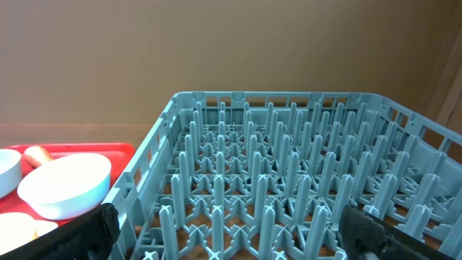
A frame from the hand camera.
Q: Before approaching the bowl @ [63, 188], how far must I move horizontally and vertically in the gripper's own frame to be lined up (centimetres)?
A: 24.7 centimetres left, 15.2 centimetres down
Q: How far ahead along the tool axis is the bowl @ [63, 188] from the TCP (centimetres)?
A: About 20.3 centimetres
